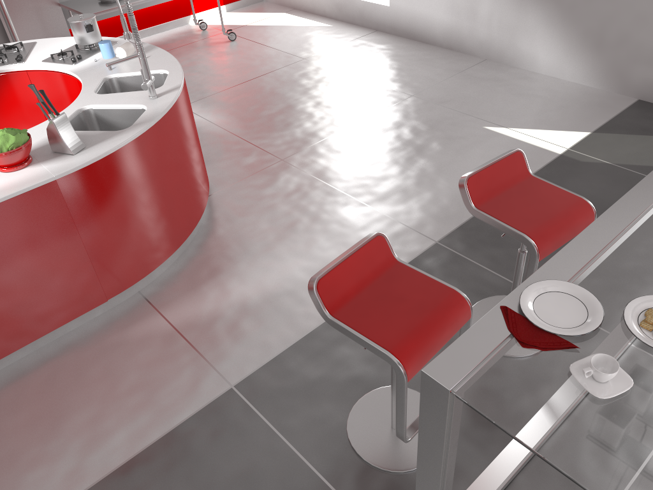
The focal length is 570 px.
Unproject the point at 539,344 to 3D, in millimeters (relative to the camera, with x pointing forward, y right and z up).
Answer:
(1453, 548, -255)

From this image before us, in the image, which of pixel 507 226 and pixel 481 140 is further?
pixel 481 140

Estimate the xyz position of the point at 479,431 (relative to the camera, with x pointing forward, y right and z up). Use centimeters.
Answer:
(239, 65, -79)

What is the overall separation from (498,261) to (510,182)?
2.74 ft

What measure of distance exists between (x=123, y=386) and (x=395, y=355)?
154 cm

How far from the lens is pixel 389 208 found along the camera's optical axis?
3723 mm

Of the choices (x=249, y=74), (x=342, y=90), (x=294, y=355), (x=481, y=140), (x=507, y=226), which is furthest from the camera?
(x=249, y=74)

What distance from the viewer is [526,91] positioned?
4.97 m

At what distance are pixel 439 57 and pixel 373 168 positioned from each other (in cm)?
226

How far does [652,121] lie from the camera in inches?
173

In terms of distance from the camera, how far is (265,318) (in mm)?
3011

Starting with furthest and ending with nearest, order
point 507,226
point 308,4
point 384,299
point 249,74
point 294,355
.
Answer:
point 308,4 > point 249,74 > point 294,355 > point 507,226 > point 384,299

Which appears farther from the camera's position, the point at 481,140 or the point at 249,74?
the point at 249,74

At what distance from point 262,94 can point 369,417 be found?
3.69m

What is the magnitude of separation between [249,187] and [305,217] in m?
0.59

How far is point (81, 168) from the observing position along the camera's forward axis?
2.66 meters

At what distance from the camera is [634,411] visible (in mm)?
1286

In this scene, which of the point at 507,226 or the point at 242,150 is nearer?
the point at 507,226

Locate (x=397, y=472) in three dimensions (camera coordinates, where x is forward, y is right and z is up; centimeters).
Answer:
(227, 29, -91)

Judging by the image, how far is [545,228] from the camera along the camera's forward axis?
7.41 ft

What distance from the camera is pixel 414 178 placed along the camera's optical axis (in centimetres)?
398

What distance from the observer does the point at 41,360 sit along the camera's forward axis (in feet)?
9.48

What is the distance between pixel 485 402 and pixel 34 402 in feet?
7.36
